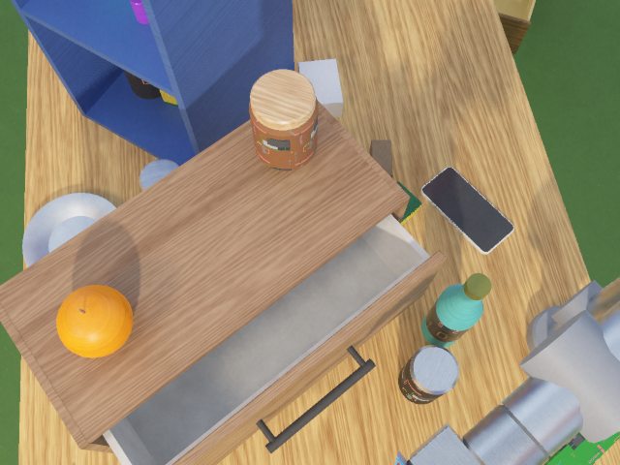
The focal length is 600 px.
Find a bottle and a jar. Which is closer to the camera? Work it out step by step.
Bottle: pixel (455, 311), depth ≈ 79.1 cm
Jar: pixel (284, 119), depth ≈ 59.6 cm
Depths: 59.6 < 79.1
Closer to the camera: jar
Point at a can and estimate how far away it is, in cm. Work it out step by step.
Position in the image: (428, 374)
Opposite edges: (411, 358), (445, 392)
Size in the image = √((445 - 411)² + (392 - 358)²) = 48 px
Physical size ≈ 6.1 cm
Depth = focal length · physical size / size in the image = 600 · 6.1 / 48 = 76.2 cm
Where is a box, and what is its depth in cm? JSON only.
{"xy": [325, 83], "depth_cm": 106.5}
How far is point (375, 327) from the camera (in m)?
0.720
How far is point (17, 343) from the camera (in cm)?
61.2
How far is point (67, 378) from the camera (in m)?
0.599
